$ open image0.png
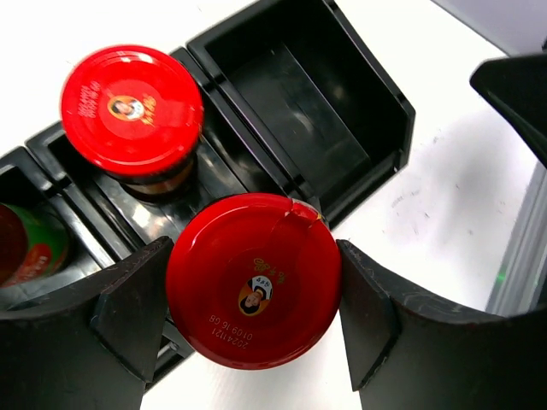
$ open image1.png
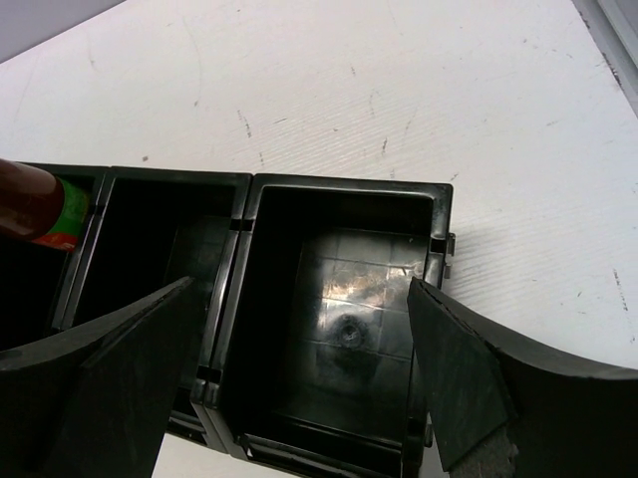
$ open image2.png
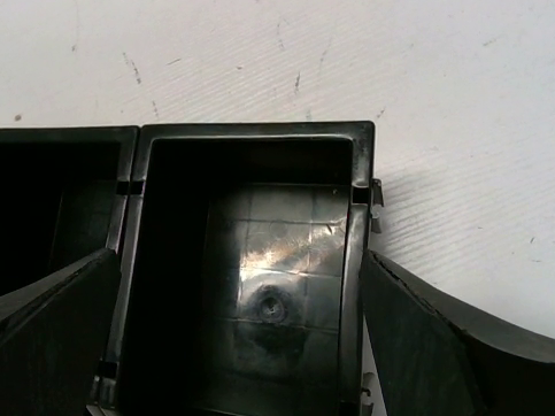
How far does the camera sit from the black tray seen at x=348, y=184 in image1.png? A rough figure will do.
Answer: about 22cm
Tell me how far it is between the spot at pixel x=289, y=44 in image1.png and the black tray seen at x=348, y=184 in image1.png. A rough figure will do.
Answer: about 21cm
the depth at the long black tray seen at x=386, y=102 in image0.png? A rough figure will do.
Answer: about 27cm
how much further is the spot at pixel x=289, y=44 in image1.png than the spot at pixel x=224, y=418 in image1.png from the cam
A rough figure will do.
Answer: about 14cm
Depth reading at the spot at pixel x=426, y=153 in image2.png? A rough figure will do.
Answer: about 27cm
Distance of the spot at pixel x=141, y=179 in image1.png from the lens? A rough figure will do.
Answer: about 27cm
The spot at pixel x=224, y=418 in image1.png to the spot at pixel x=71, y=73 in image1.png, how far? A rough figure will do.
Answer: about 44cm
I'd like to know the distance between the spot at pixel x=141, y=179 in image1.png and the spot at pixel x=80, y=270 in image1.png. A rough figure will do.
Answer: about 8cm
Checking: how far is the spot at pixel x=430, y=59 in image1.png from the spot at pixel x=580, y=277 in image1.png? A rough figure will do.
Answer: about 20cm
